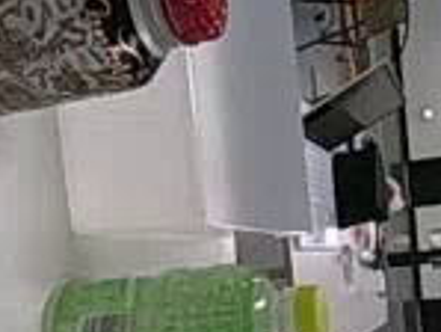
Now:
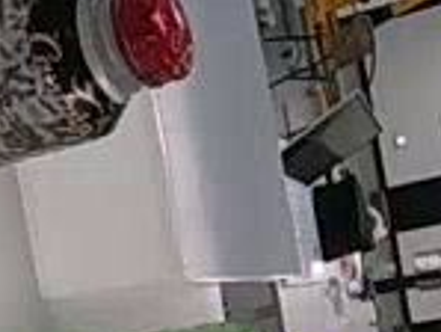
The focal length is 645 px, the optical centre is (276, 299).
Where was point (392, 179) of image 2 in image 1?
[415, 152]
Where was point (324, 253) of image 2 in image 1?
[338, 219]
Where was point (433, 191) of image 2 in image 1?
out of view
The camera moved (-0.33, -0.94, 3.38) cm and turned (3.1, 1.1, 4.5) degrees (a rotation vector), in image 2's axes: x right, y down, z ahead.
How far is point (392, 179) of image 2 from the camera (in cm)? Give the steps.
Match in image 1: (415, 152)
Lens distortion: small
With the camera's turn undone = (415, 152) rotated by (-3.1, -1.1, -4.5) degrees = (390, 179)
Disparity in x = 390 - 392 = -2 px, too small to triangulate
Estimated depth ~ 938.2 cm
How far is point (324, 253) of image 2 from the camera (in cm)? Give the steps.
Match in image 1: (338, 219)
Lens distortion: small
With the camera's turn undone = (338, 219) rotated by (-3.1, -1.1, -4.5) degrees = (320, 250)
Disparity in x = 320 - 324 = -4 px, too small to triangulate
Estimated depth ~ 163.9 cm
